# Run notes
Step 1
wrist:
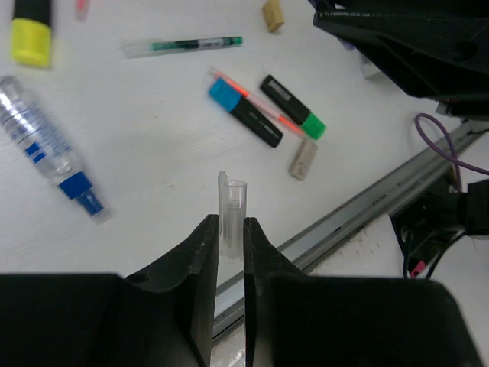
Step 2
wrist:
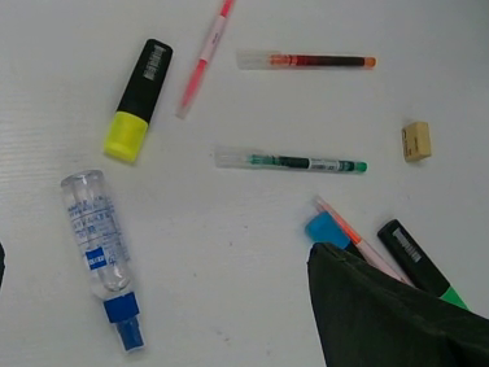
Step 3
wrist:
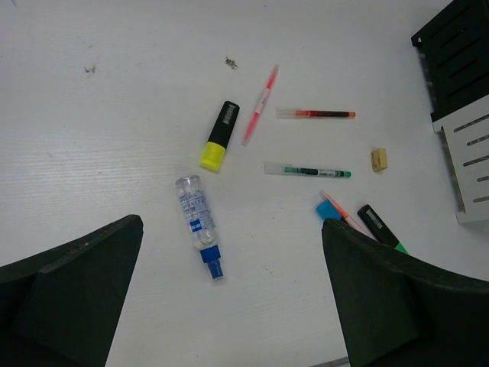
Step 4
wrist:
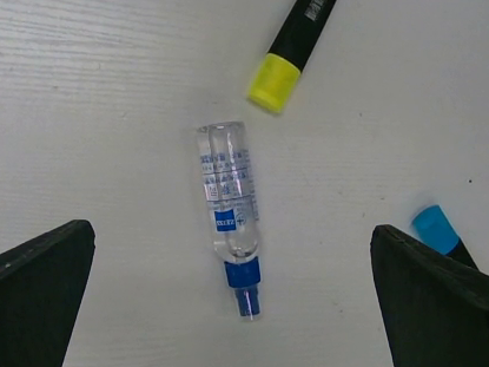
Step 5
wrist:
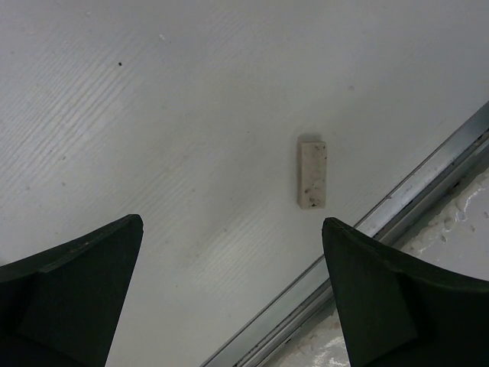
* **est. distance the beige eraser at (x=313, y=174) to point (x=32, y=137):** 208 millimeters
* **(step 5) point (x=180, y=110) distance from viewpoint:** 220 millimeters
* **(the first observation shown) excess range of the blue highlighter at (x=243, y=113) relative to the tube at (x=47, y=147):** 107 millimeters
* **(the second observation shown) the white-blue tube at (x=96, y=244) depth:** 334 millimeters
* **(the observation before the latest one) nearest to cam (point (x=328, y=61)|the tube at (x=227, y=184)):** The tube at (x=227, y=184)
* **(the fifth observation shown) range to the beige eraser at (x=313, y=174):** 236 millimeters
